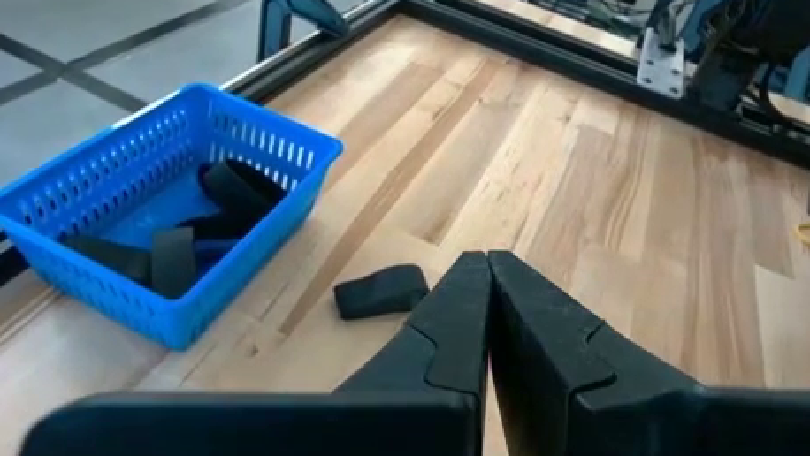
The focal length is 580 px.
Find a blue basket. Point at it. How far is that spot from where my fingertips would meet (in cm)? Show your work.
Where the fingertips would meet: pixel (491, 280), depth ≈ 11.0 cm
Blue basket: pixel (114, 191), depth ≈ 32.6 cm
Forward = object depth - fingertip depth = 32.6 - 11.0 = 21.6 cm
Right of the fingertips ≈ -19.6 cm
Down from the fingertips ≈ -1.2 cm
Straight-line distance = √(forward² + right² + down²) = √(21.6² + (-19.6)² + (-1.2)²) = 29.2 cm
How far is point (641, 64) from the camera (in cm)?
65.8
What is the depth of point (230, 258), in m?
0.267
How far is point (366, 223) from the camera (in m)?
0.388
